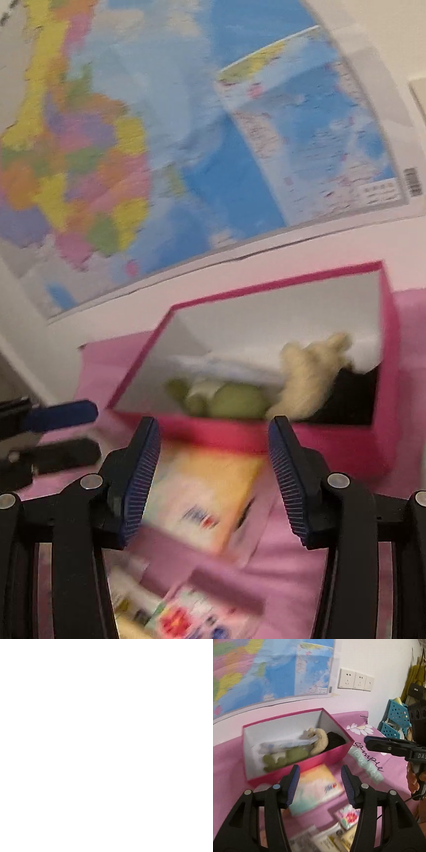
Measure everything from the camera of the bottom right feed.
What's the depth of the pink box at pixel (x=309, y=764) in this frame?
Approximately 218 millimetres.
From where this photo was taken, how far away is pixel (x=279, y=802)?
Approximately 64 millimetres.
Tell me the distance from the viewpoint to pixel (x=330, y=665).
Approximately 271 millimetres.
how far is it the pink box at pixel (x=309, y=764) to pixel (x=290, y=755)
Approximately 63 millimetres.
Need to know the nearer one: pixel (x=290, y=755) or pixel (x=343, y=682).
Pixel (x=290, y=755).
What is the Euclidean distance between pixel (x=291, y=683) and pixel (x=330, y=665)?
Approximately 154 millimetres.
